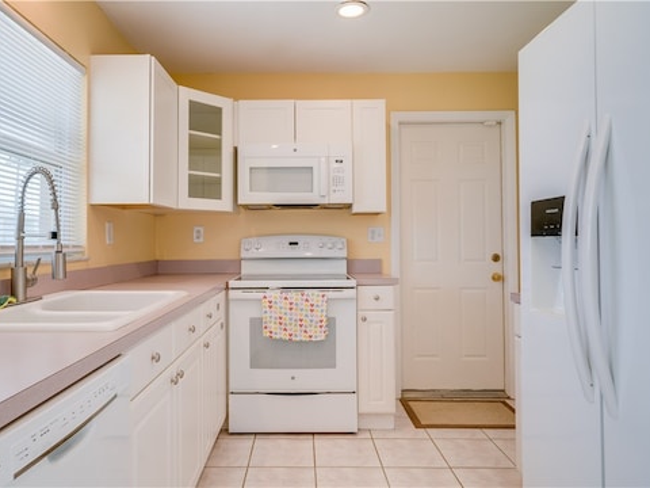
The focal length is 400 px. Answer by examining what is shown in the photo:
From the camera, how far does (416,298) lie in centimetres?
306

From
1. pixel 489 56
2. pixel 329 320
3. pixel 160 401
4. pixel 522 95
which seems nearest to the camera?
pixel 160 401

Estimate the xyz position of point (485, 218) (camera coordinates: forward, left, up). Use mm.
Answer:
(3065, -1196, 188)

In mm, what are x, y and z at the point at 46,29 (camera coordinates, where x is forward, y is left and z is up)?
(1614, 1176, 906)

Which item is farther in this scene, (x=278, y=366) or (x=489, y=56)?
(x=489, y=56)

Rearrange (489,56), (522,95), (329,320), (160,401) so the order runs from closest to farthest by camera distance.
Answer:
(160,401)
(522,95)
(329,320)
(489,56)

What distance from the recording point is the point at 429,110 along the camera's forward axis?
3007mm

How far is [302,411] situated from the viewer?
91.0 inches

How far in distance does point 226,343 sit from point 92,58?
1669 mm

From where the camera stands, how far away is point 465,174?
307cm

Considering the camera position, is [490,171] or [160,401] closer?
[160,401]

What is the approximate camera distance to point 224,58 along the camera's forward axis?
2674 millimetres

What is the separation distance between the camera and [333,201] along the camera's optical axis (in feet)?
8.45

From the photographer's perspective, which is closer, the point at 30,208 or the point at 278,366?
the point at 30,208

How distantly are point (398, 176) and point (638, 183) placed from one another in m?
2.06

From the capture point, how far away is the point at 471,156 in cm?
308

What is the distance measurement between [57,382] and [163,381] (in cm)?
64

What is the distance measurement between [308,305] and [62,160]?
1.41 metres

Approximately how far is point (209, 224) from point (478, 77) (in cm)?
228

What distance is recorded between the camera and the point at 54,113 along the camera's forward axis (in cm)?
171

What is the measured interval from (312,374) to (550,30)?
6.32 feet

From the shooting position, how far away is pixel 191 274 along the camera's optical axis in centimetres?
282

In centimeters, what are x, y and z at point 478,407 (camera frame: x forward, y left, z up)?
(281, -105, -112)
